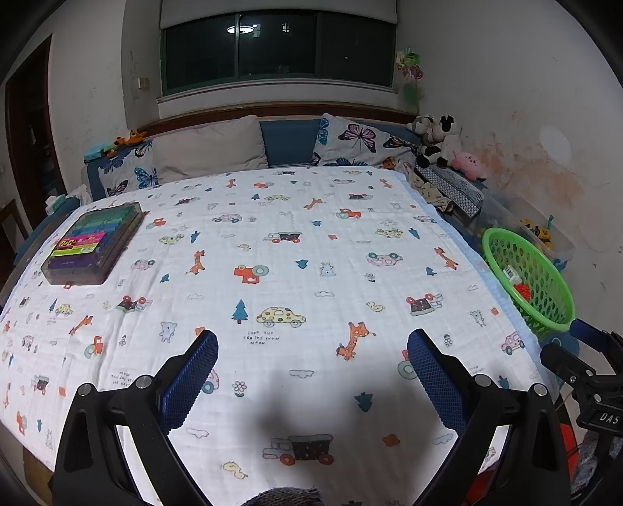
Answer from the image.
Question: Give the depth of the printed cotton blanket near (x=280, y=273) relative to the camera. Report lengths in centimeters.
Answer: approx. 29.8 cm

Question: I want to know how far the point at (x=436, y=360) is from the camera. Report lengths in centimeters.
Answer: approx. 7.9 cm

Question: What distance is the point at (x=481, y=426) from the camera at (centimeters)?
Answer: approx. 4.2 cm

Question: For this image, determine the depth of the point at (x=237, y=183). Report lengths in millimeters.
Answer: approx. 520 mm

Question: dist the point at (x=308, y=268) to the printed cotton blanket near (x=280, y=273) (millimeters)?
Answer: approx. 35 mm

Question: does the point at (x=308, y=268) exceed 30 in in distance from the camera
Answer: nope

